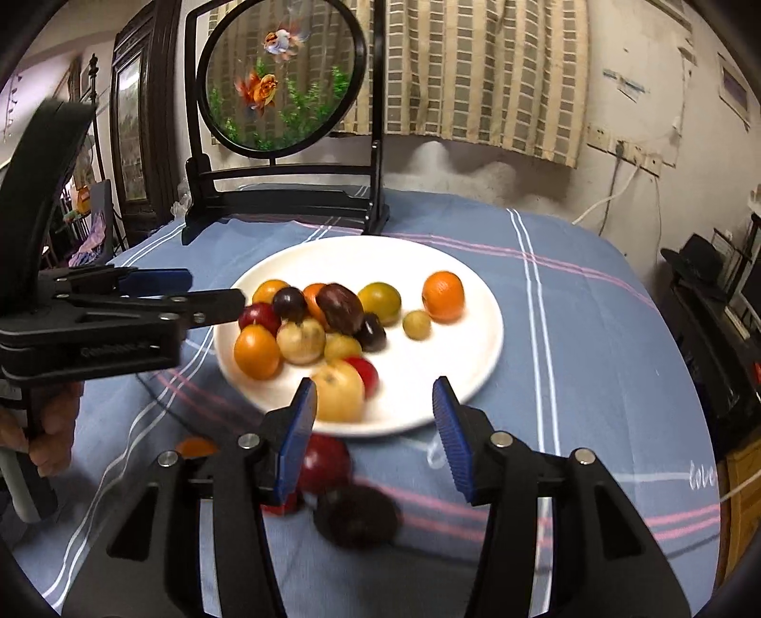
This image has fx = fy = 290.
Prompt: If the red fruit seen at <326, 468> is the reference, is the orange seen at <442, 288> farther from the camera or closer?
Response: farther

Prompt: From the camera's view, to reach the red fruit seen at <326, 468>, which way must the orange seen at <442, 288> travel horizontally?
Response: left

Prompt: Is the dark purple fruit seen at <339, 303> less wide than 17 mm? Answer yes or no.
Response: no

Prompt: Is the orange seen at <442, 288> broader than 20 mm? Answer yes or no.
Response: yes

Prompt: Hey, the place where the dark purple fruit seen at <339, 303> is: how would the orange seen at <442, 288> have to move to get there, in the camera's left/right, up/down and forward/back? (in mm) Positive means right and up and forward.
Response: (-85, -14, -46)

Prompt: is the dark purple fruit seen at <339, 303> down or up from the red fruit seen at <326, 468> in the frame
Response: up

